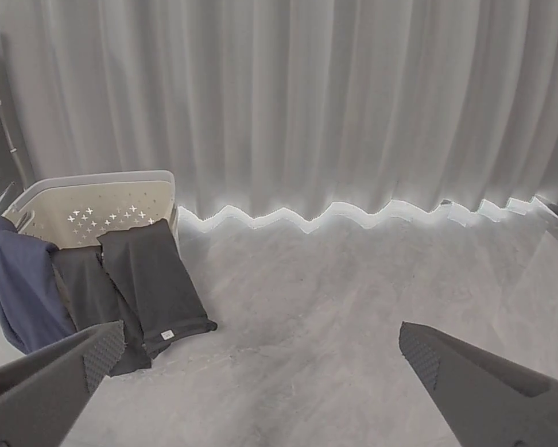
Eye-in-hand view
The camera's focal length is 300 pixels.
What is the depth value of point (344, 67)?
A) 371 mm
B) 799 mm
B
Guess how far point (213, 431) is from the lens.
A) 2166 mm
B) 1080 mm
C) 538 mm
C
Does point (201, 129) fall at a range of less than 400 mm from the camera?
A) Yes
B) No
B
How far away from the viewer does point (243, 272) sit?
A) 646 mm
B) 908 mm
B
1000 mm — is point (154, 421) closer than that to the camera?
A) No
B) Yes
B
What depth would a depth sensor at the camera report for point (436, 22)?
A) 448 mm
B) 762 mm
B
